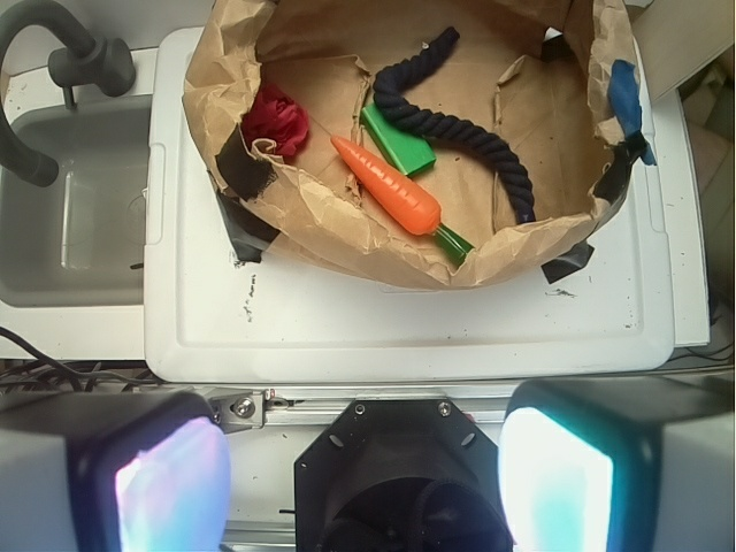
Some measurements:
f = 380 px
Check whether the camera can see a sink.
Yes
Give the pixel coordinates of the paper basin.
(346, 236)
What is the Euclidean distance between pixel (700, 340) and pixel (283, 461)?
Roughly 334 mm
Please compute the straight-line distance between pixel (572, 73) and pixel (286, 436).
Roughly 351 mm
